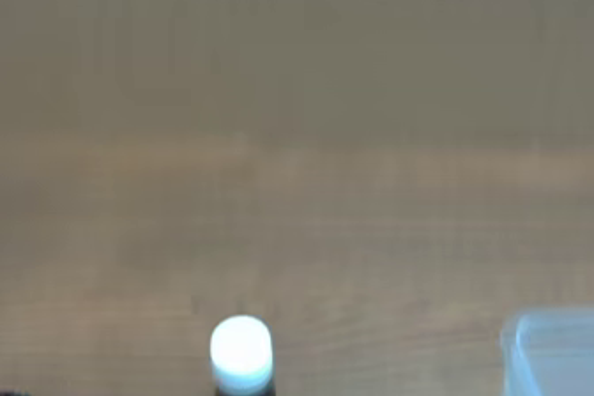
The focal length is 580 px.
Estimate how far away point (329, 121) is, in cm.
63.0
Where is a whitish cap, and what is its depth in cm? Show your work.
Location: (239, 340)
Opposite edges: (211, 356), (271, 356)
Span in pixels = 271 - 211 = 60 px
Physical span ≈ 2.9 cm
Depth = focal length · physical span / span in pixels = 580 · 2.9 / 60 = 28.0 cm
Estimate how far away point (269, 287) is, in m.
0.467
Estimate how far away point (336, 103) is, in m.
0.617
